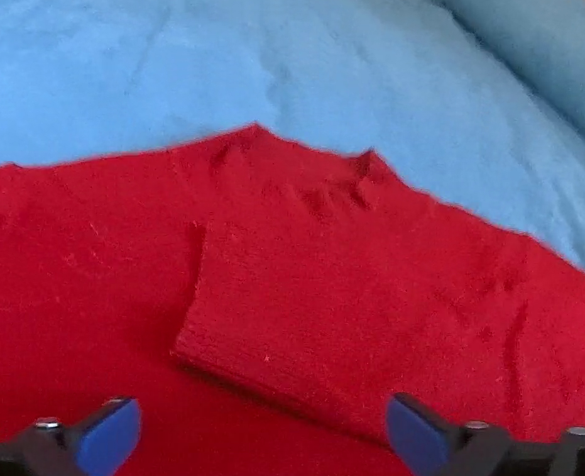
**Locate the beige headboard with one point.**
I can't see the beige headboard here.

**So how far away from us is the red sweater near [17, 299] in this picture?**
14.1 cm or so.

